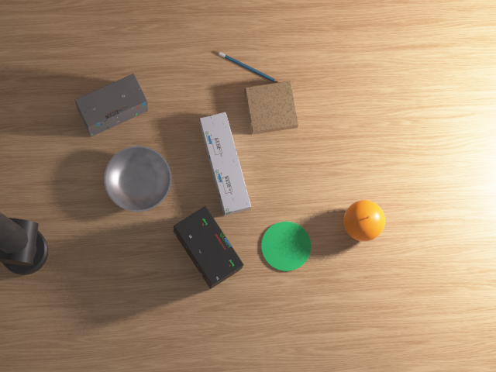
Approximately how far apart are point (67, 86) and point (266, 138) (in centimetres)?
39.5

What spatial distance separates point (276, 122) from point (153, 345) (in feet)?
1.575

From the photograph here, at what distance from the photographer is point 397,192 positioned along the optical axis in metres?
2.407

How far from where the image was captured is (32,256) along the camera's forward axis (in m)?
2.195

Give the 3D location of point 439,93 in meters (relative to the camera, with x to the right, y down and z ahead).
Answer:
(0.374, -0.181, 2.448)

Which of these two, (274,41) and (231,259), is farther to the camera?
(274,41)

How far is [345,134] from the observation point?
7.941 feet

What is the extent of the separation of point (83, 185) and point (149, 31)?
1.082 feet

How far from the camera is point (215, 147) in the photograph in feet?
7.754

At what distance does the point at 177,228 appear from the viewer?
7.497 feet

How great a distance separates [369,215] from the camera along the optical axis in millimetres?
2321

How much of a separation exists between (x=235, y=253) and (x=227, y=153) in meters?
0.202

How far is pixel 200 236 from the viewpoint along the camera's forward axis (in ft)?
7.497

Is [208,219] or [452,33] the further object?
[452,33]

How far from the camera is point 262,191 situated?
238.9cm

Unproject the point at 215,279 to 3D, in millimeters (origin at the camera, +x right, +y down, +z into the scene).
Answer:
(-60, 170, 2273)
